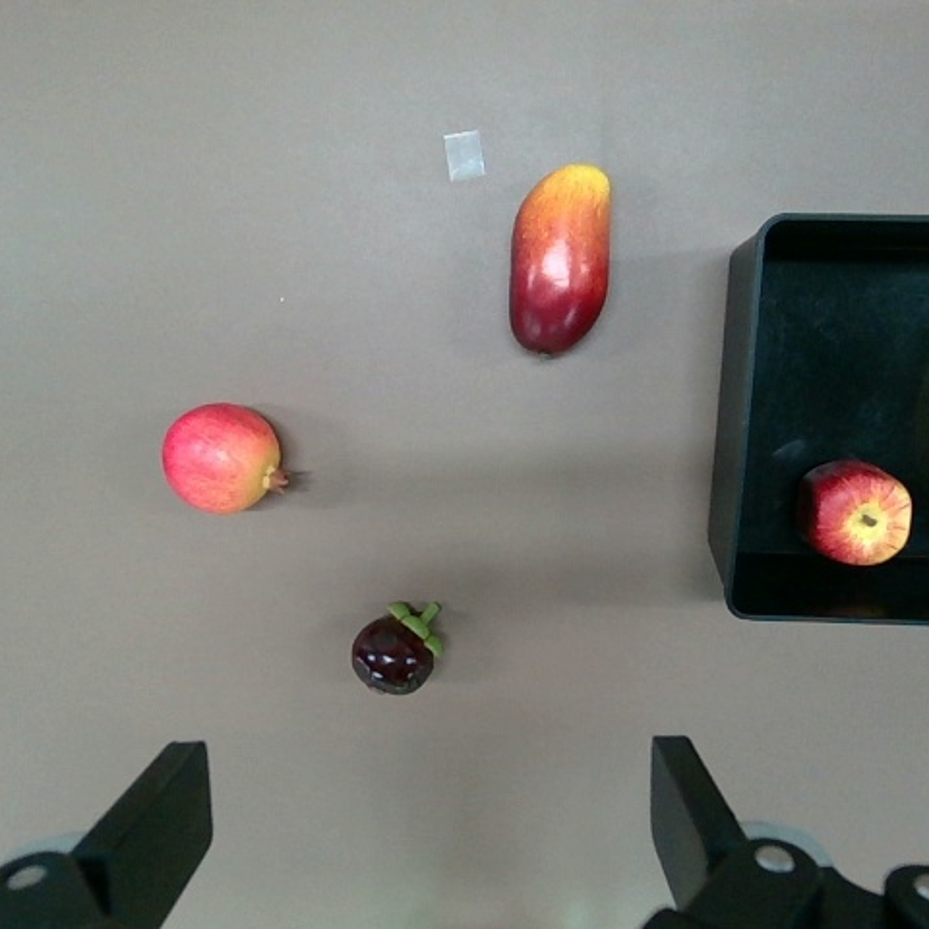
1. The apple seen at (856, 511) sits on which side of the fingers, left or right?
Right.
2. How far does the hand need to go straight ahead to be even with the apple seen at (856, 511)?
Approximately 32.3 centimetres.
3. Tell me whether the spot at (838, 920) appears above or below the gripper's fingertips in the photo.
Below.
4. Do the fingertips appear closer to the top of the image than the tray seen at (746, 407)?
No.
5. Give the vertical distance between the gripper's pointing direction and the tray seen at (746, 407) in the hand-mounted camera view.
Up: 7.6 centimetres.
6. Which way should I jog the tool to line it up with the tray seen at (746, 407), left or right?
Right.
